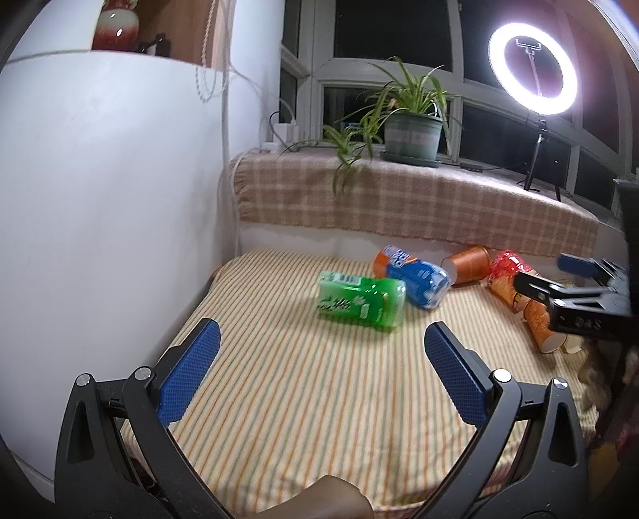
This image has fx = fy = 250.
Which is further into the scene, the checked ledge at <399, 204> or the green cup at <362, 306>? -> The checked ledge
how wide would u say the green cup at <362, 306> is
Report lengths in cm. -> 6.3 cm
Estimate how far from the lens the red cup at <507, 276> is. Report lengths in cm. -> 34.0 cm
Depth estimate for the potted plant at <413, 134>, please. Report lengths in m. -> 0.456 m
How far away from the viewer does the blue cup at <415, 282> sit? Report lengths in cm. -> 35.1 cm
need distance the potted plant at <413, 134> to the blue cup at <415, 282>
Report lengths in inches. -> 12.7 in
